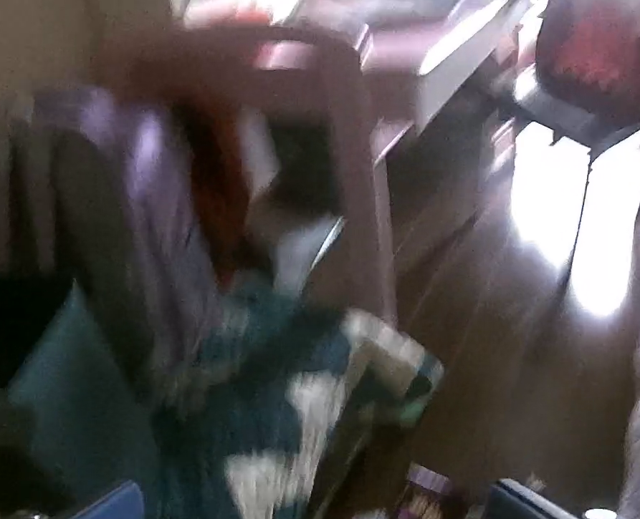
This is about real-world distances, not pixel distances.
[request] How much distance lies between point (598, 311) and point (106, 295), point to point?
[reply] 115.8 cm
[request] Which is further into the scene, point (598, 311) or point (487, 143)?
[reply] point (487, 143)
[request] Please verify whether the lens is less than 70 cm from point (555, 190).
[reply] no
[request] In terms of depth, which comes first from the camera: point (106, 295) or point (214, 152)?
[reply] point (106, 295)
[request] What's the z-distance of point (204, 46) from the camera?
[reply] 72.1 cm
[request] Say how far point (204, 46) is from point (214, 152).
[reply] 16.5 cm
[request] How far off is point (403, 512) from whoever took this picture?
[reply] 85.6 cm
